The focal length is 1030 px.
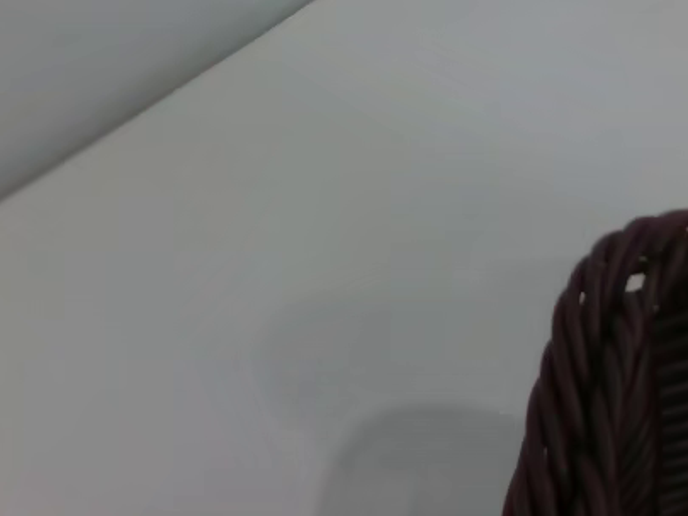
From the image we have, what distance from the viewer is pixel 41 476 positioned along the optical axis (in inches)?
11.41

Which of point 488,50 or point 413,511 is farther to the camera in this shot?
point 488,50

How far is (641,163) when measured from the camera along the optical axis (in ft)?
1.253

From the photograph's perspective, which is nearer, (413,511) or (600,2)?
(413,511)

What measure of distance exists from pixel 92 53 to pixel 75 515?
15.8 centimetres

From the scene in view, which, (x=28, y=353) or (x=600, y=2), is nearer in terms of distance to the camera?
(x=28, y=353)

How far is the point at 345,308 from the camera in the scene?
0.334m

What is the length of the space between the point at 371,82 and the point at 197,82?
6.8cm

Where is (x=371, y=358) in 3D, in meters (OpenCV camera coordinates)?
(0.008, 0.031, 0.322)

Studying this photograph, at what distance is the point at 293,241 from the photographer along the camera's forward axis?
351 mm

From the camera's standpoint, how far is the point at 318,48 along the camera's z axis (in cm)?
41.8

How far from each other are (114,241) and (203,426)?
77 millimetres

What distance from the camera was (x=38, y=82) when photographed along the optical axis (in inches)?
13.34

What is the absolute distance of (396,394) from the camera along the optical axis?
314mm

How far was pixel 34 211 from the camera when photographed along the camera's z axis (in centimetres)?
34.5

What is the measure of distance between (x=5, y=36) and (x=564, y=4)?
0.242 meters

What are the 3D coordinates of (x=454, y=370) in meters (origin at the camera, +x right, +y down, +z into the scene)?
(0.034, 0.035, 0.321)

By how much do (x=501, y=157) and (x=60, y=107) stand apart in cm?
16.0

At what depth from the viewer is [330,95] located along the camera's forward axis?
40.0cm

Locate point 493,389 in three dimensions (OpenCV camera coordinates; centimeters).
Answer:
(4.5, 4.0, 31.8)

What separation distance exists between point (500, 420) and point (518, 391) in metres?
0.012
